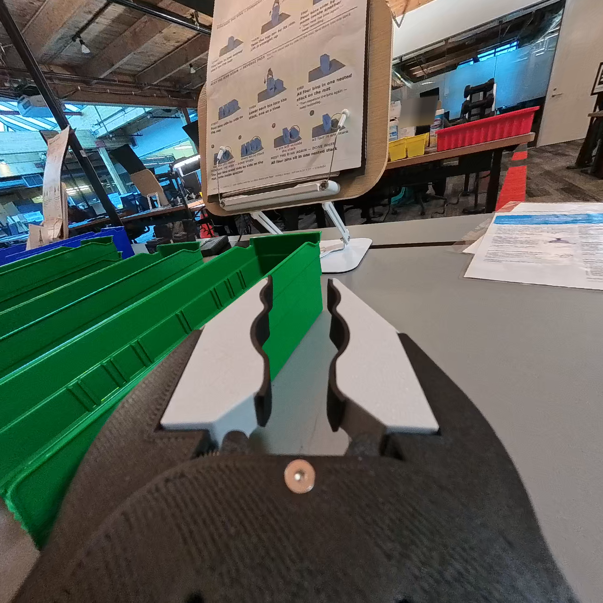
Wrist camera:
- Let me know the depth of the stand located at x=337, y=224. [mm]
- 451 mm
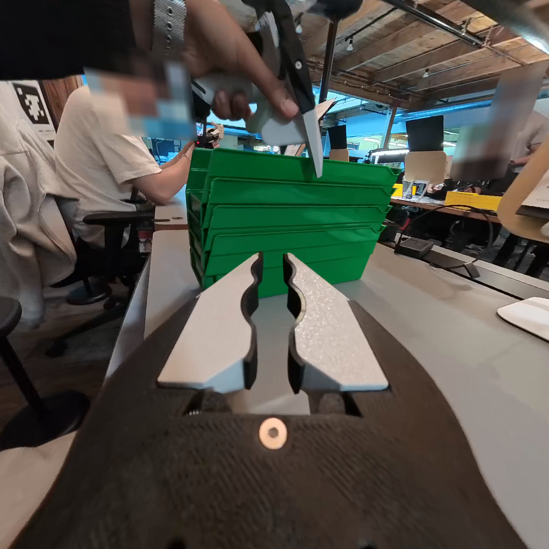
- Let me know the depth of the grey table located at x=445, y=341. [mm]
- 280 mm
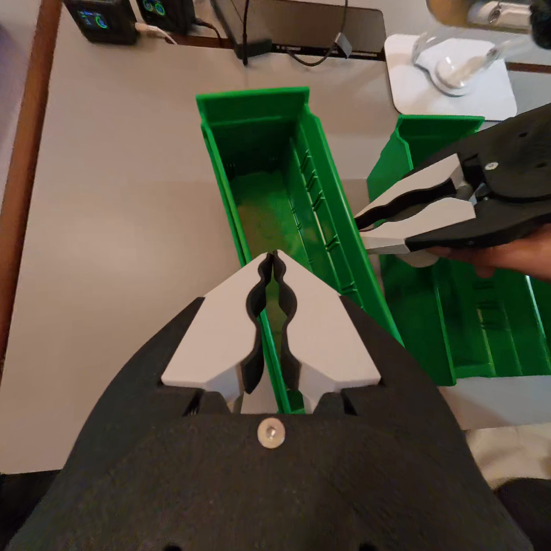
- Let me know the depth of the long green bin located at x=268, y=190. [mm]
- 308 mm
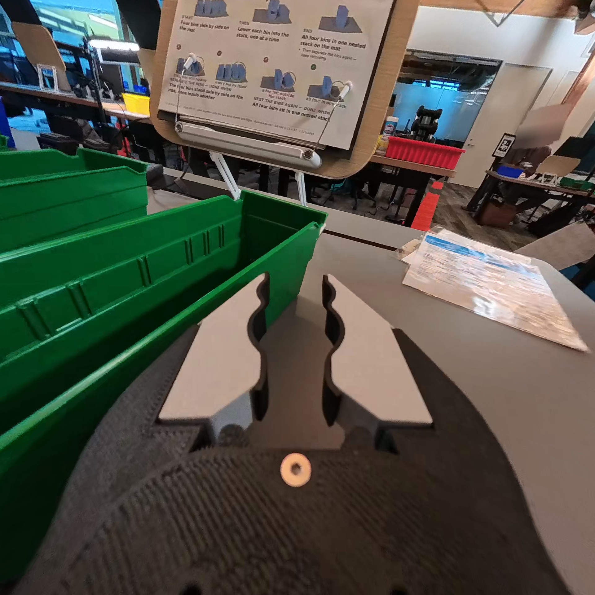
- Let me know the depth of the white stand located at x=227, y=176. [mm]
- 447 mm
